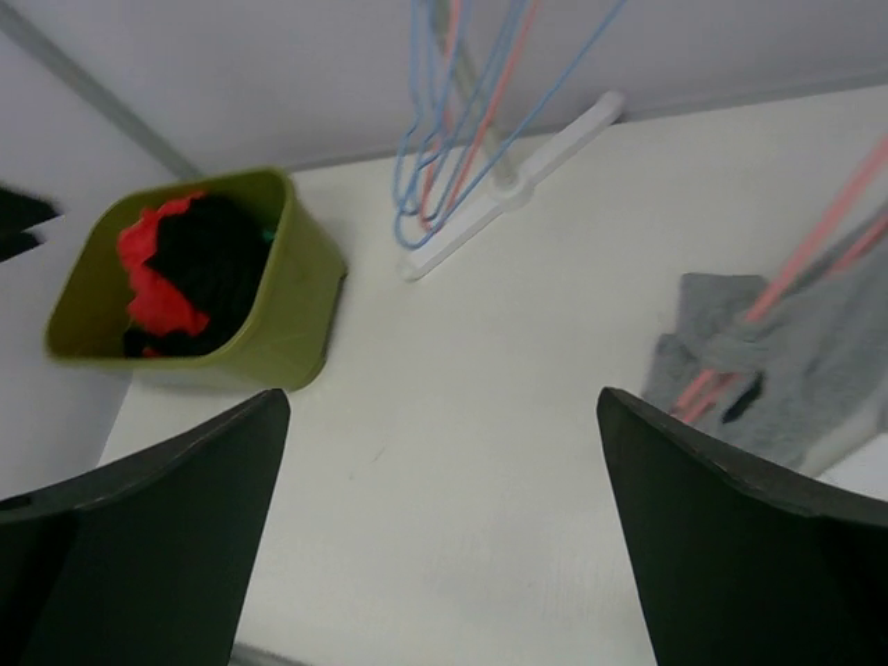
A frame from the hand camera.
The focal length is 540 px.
1. Relative to where the hand is now, is the grey garment at (830,371) left or right?
Right
2. At what distance from the camera does the grey garment at (830,371) appear? Use inches.
17.2 inches
